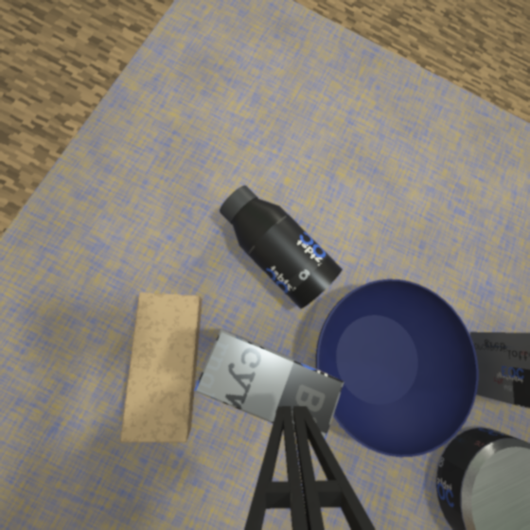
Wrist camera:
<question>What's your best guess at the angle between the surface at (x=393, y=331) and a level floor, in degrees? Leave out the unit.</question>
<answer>0</answer>
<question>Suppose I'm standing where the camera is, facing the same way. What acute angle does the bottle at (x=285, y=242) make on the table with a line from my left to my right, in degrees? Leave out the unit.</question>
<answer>45</answer>
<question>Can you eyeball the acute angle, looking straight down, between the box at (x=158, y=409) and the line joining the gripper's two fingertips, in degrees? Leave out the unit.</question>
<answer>87</answer>
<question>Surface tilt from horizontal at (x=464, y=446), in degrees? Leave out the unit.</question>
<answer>90</answer>
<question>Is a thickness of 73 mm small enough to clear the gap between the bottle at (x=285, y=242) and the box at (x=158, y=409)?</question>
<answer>Nope</answer>
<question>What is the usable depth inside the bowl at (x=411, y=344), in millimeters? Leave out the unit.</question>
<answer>33</answer>
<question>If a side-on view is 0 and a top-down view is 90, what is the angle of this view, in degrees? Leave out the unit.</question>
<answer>77</answer>
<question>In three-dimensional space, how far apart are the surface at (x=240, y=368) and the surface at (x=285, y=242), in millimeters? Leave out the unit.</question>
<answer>113</answer>
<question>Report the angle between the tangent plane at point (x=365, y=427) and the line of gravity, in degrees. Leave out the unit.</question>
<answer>40</answer>
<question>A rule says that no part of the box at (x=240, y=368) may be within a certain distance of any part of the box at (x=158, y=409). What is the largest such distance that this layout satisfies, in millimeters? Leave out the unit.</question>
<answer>10</answer>
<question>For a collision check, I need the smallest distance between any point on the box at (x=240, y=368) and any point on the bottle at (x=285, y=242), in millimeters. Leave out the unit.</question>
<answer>36</answer>
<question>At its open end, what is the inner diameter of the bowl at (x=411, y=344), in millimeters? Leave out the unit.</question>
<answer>119</answer>
